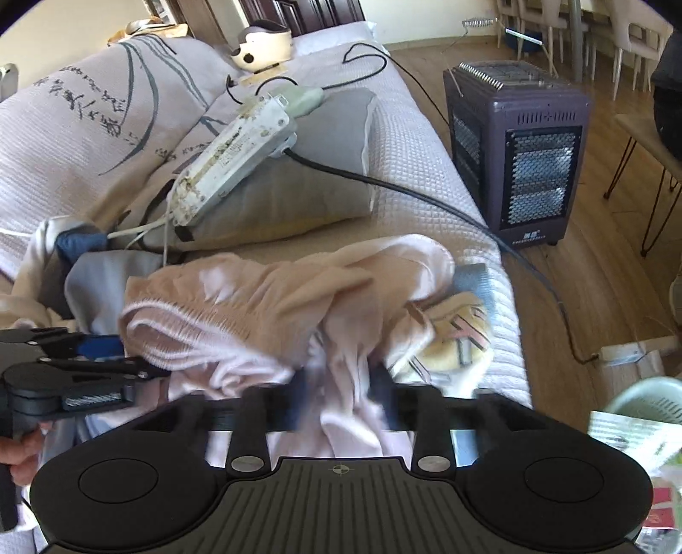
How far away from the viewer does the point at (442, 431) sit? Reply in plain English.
Looking through the camera, the point at (442, 431) is about 6.7 centimeters away.
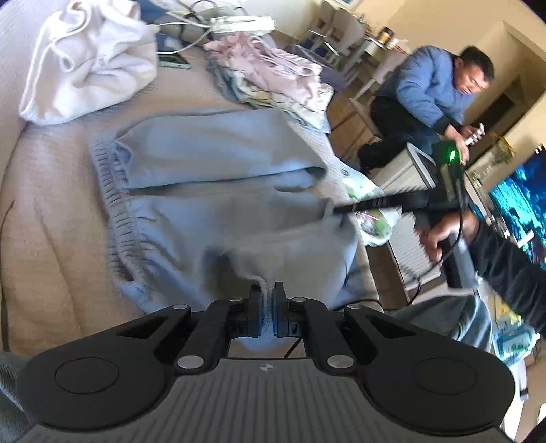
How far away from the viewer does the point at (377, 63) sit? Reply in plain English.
Looking through the camera, the point at (377, 63) is about 214.0 centimeters away.
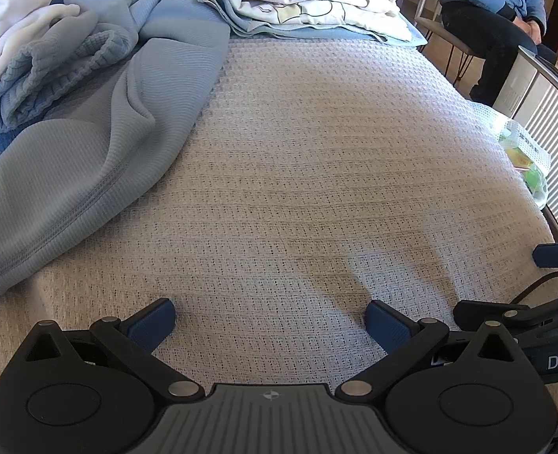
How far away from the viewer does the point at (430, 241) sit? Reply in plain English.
Looking through the camera, the point at (430, 241) is about 16.4 centimeters away.
